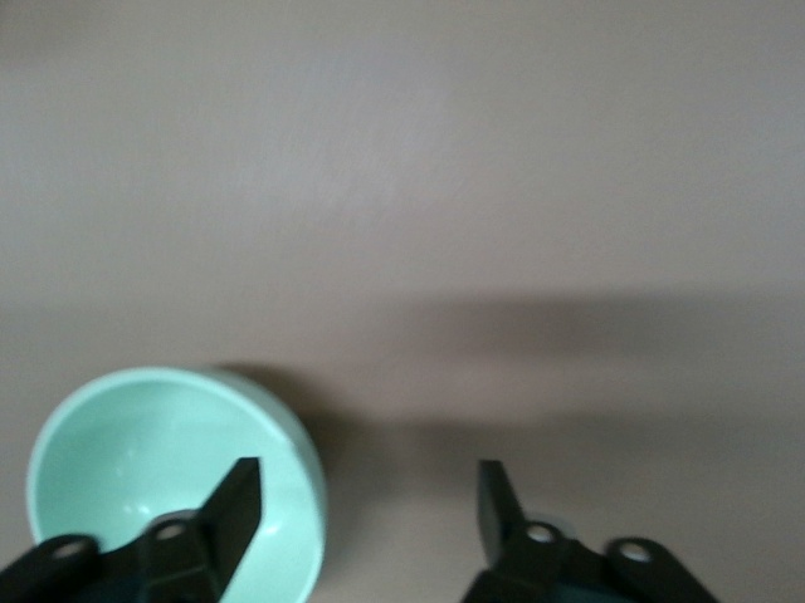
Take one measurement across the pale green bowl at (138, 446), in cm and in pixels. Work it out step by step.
Physical span ≈ 13.3 cm
Edge pixels: (42, 428), (325, 519)
Apparent span = √((325 − 42)² + (519 − 428)²) = 297 px
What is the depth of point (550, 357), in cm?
23.2
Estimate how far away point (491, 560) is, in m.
0.13
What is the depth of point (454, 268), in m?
0.23
